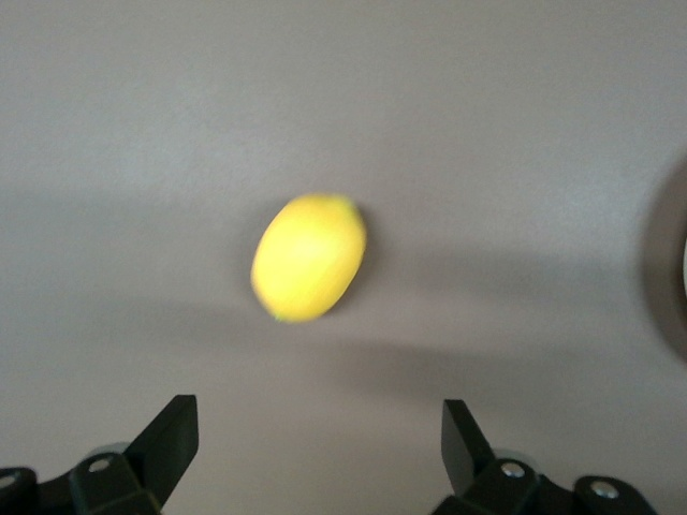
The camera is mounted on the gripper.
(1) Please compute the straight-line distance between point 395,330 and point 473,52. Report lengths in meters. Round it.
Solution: 0.20 m
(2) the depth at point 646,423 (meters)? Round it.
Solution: 0.30 m
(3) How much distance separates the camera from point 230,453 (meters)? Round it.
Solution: 0.32 m
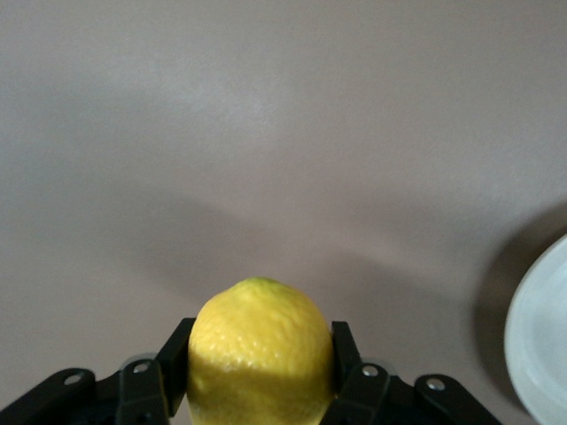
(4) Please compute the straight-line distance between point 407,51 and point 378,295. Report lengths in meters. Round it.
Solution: 0.19 m
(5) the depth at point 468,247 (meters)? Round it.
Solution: 0.26 m
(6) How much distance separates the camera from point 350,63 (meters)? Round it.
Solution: 0.25 m
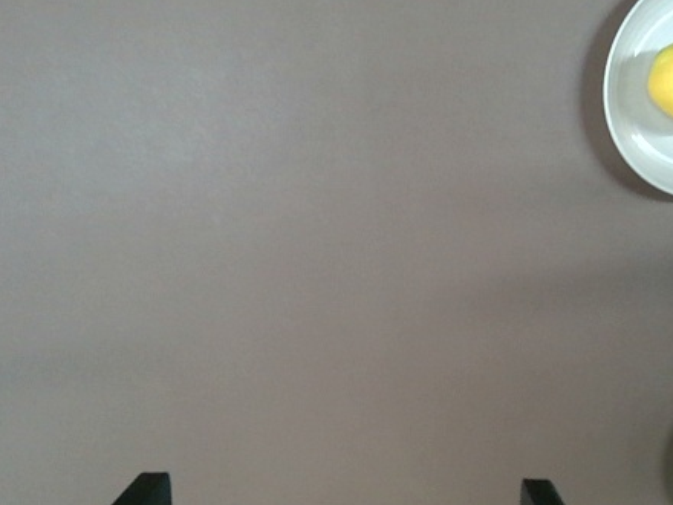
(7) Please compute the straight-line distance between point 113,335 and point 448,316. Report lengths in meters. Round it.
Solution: 0.33 m
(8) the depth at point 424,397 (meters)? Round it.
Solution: 0.58 m
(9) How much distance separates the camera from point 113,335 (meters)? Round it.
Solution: 0.59 m
